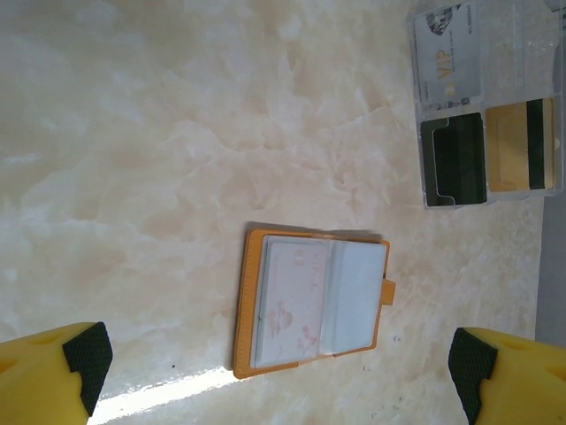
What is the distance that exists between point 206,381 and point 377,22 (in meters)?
0.330

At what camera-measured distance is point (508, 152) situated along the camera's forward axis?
0.352m

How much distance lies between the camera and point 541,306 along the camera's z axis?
0.634 m

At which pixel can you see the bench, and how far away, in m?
(159,159), 0.205 m

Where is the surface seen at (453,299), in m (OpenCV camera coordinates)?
(0.221, 0.105, 0.433)

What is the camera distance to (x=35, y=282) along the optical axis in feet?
0.561

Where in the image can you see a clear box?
[531,53]

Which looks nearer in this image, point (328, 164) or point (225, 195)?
point (225, 195)

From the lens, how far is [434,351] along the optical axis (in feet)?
1.349

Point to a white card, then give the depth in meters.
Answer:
(449, 62), 0.338 meters

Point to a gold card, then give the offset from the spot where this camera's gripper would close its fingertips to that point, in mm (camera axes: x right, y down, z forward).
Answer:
(522,146), offset (245, -103, 252)

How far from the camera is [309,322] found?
0.882 feet

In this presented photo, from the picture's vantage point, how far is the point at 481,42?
32.4 centimetres

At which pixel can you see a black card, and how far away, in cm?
(454, 159), 35.4 cm

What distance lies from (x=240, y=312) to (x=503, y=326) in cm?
49.2

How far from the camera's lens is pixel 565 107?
0.333 m

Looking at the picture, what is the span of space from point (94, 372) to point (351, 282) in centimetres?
23.3

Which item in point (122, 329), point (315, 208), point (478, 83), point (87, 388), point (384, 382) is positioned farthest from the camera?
point (384, 382)

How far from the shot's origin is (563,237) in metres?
0.639

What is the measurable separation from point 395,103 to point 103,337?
329mm

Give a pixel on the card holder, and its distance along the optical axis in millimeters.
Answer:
[314, 301], 270 millimeters

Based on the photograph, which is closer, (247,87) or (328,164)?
(247,87)

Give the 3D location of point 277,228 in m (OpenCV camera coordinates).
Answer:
(0.000, 0.010, 0.260)
